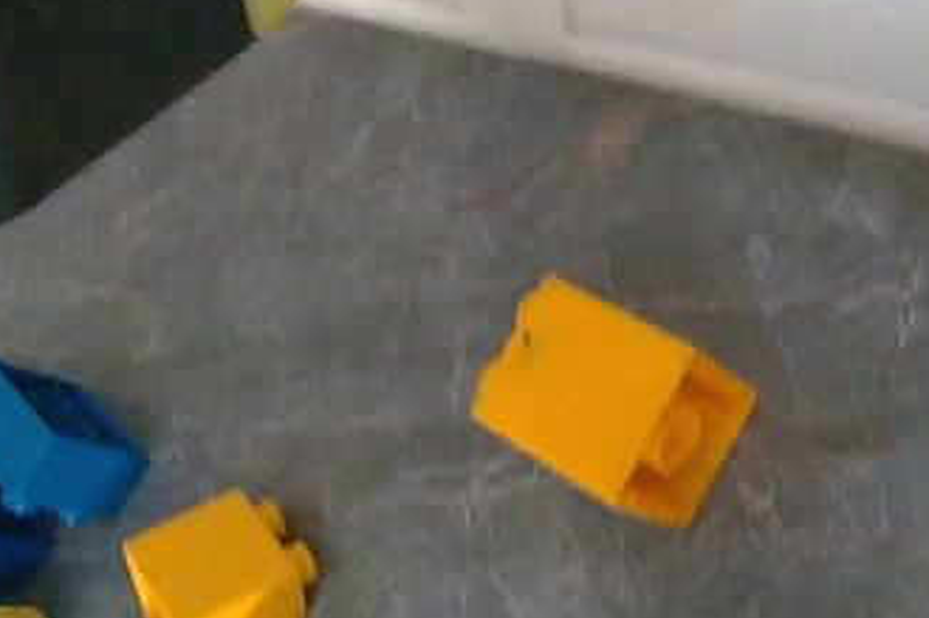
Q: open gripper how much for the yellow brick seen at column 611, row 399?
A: Approx. 31 mm.
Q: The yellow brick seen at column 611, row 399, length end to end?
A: Approx. 49 mm.
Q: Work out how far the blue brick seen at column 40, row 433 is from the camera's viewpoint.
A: Approx. 284 mm.
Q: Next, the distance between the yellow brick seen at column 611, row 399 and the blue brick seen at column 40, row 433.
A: Approx. 170 mm.
